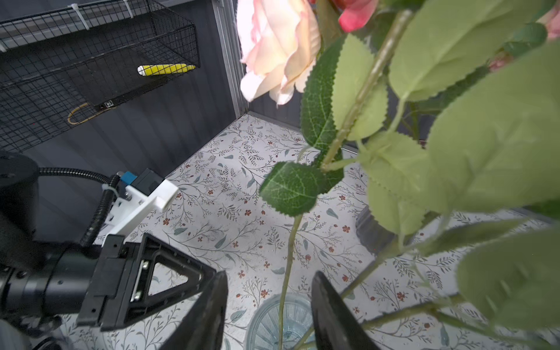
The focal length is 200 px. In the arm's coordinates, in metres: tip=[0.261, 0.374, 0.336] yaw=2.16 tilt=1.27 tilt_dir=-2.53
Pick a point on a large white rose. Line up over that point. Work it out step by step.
Large white rose: at (277, 24)
Going straight down, the gripper lands at: (279, 332)
Offset right in the picture ≈ 0.013 m
Offset up in the picture ≈ 0.103 m
Picture right, in the arm's axes = (cos(yaw), sin(yaw)) = (cos(2.16), sin(2.16)) = (-0.556, 0.831)
Picture up, in the arm's axes = (-sin(yaw), cos(yaw)) = (-0.831, -0.556)
Move = offset right × picture right + offset up × picture up = 0.013 × (-0.556, 0.831) + 0.103 × (-0.831, -0.556) = (-0.093, -0.046) m
New position = tip + move = (0.261, 0.374) + (-0.093, -0.046) = (0.168, 0.328) m
Distance to move = √((-0.093)² + (-0.046)²) = 0.104 m
Lined up before moving (within 0.02 m)? 0.104 ≥ 0.02, so no
